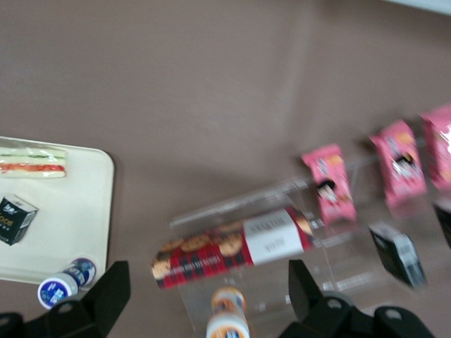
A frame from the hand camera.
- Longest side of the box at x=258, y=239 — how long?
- ~23.8 cm
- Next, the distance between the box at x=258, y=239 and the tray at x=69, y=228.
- ~36.3 cm
